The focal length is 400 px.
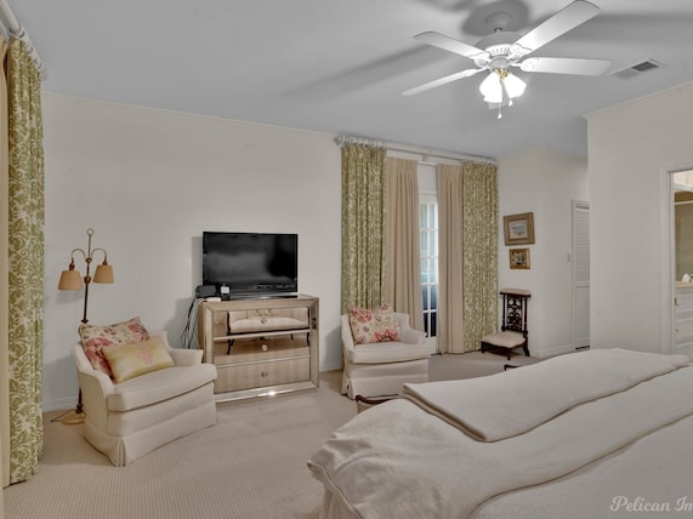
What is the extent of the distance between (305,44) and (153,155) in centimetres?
202

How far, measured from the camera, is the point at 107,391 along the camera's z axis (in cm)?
260

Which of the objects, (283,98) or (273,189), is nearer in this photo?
(283,98)

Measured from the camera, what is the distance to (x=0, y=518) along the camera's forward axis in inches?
71.0

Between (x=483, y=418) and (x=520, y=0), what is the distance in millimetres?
2231

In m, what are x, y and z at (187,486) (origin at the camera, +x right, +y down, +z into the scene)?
(-0.90, 1.30, 2.29)

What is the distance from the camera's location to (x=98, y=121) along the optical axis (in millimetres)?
3663

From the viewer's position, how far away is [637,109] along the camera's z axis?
3.57 m

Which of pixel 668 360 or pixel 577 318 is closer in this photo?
pixel 668 360

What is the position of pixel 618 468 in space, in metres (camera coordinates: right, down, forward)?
(0.74, 0.57, 1.07)

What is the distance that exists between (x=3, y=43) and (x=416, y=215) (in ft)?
13.1

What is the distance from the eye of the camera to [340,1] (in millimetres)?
2238

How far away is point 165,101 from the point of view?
3.68 m

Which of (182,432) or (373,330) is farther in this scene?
(373,330)

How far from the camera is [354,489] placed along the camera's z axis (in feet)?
3.94

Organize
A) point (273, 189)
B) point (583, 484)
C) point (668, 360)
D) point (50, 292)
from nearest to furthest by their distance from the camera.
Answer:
point (583, 484) → point (668, 360) → point (50, 292) → point (273, 189)

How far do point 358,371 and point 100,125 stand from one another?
128 inches

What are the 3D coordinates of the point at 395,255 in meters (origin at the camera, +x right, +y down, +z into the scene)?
(0.60, -0.05, 4.89)

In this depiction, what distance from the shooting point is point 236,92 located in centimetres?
347

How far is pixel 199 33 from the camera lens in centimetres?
257

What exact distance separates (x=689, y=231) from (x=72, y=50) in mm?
6348

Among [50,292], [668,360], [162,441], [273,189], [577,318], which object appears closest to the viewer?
[668,360]

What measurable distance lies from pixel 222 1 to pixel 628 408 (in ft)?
9.18
